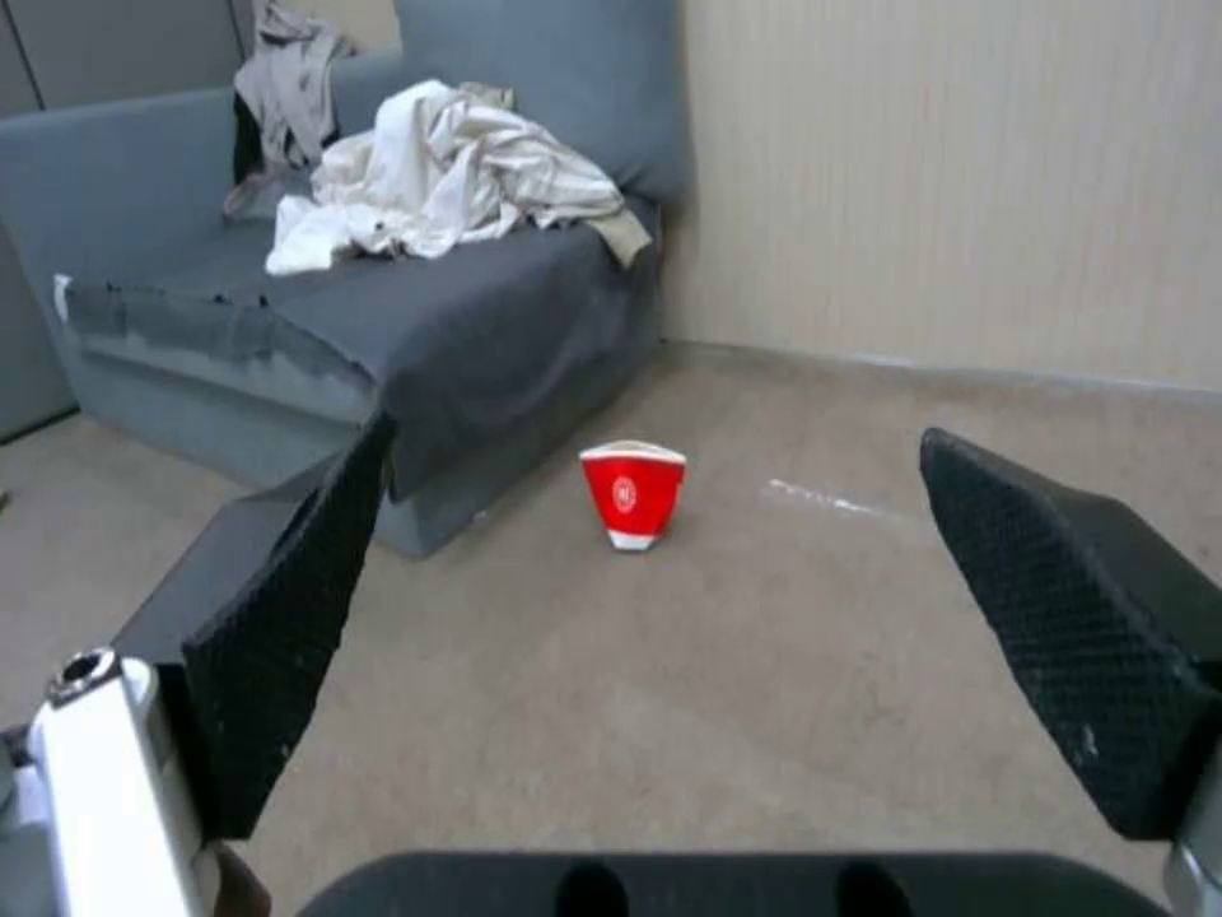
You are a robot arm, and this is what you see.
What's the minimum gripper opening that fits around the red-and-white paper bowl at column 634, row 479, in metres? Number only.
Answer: 0.125
